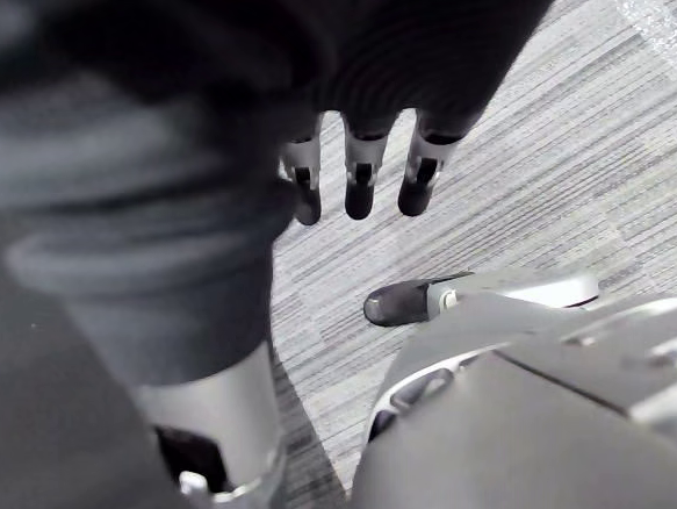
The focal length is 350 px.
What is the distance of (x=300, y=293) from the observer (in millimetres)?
645

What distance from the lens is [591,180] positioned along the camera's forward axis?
1.793ft

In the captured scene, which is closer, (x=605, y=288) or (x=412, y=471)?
(x=412, y=471)

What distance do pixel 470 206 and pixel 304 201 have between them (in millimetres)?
492

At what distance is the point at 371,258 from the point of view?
2.032 ft

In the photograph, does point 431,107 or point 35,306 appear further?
point 35,306

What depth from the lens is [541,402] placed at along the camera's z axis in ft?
0.31

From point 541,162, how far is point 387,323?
1.183 ft

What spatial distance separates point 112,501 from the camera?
0.28 meters

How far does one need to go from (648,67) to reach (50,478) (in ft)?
2.89

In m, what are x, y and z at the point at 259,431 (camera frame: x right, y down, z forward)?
(-0.015, 0.034, 0.066)

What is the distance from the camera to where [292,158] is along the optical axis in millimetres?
130

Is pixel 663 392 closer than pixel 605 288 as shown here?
Yes

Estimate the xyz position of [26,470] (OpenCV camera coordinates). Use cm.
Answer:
(-22.0, 15.2, 24.0)

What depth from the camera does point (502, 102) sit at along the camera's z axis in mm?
595

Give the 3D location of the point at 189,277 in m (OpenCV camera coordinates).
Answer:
(-0.021, 0.003, 0.051)

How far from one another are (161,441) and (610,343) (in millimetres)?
126

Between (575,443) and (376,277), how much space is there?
1.750 ft

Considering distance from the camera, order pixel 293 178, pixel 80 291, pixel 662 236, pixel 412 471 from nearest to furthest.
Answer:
1. pixel 80 291
2. pixel 412 471
3. pixel 293 178
4. pixel 662 236

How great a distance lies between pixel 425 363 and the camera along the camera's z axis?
0.13 m

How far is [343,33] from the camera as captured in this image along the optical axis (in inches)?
2.17

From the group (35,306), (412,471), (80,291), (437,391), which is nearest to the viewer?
(80,291)

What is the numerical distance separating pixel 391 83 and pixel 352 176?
0.10 m
